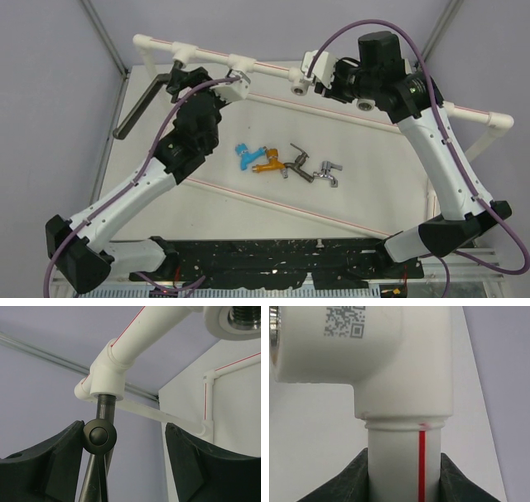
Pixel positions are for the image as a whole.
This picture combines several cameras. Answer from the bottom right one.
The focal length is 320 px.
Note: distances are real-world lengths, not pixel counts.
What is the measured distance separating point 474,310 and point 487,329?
0.05 meters

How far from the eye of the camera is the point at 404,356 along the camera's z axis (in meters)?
0.10

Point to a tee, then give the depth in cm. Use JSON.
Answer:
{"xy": [334, 319], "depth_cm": 8.4}

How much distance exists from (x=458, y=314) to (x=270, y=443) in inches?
16.63

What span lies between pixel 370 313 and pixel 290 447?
411 mm

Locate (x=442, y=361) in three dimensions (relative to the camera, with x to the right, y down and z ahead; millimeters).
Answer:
(14, -14, 103)

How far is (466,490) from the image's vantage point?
0.09 metres

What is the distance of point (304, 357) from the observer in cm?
8.4

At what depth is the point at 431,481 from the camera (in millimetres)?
104

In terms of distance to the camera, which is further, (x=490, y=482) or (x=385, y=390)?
(x=490, y=482)

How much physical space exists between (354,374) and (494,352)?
57.8 centimetres

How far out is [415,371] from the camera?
0.10 meters

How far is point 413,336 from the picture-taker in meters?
0.10

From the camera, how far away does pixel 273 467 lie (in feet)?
1.48

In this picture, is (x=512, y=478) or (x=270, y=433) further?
(x=512, y=478)

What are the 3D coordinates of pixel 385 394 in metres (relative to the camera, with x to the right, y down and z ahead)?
(-0.004, -0.003, 0.097)

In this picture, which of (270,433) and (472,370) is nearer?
(270,433)

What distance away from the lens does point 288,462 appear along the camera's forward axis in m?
0.46
